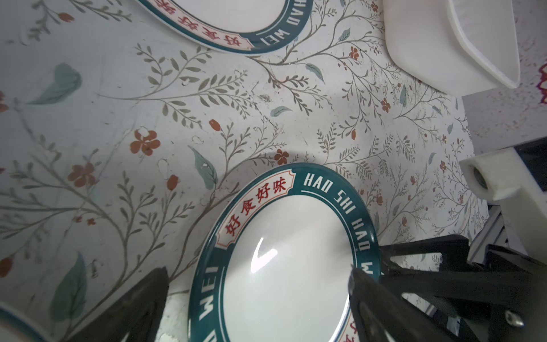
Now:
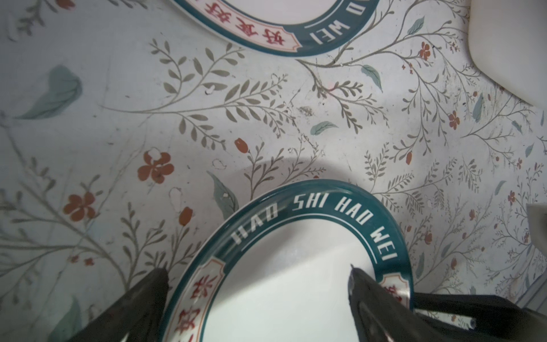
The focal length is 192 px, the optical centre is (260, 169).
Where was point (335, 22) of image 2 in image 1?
[279, 30]
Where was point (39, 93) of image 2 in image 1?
[46, 84]
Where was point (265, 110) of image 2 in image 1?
[232, 97]
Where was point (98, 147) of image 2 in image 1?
[96, 126]
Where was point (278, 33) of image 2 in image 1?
[235, 38]
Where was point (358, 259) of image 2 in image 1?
[322, 215]
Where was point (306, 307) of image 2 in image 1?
[283, 258]
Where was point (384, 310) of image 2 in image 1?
on the gripper
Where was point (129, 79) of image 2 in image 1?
[120, 73]
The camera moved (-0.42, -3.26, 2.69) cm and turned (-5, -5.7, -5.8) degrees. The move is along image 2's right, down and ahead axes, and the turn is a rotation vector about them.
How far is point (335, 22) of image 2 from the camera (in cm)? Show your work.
Same point in image 1: (279, 30)
Lens distortion: small, but non-square pixels can throw off triangulation
Depth ≈ 13.7 cm
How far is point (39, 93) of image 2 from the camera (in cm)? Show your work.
Same point in image 1: (46, 84)
Lens distortion: small
Without the rotation = (46, 84) rotated by (5, 5.7, 5.8) degrees = (86, 53)
Disparity in x = 86 - 39 = 47 px
Pixels from centre = 86 - 260 = -174 px
Depth = (focal length * move right - pixels from centre * move ahead) / disparity = (192 * (-0.42) - (-174) * 2.69) / 47 = (-80.64 - (-468.06)) / 47 = 387.42 / 47 = 8.2 cm
